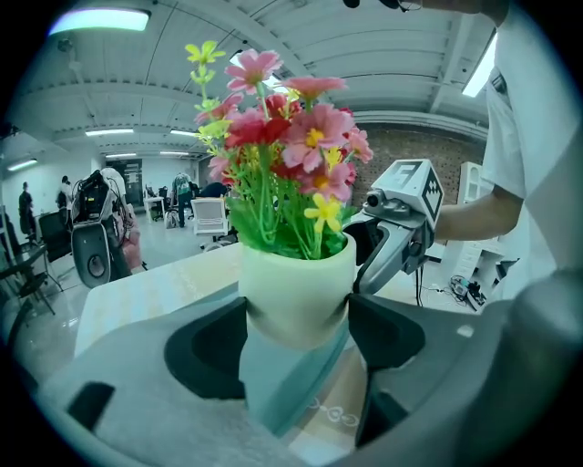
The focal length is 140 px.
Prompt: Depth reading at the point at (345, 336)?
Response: Roughly 17 cm from the viewpoint.

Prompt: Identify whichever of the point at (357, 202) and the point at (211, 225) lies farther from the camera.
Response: I think the point at (357, 202).

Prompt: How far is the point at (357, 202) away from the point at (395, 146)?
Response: 133 cm

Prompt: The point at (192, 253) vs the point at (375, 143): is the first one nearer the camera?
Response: yes

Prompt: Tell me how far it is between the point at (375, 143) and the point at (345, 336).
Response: The distance is about 307 cm.

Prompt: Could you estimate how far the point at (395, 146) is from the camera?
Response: 197 cm from the camera.

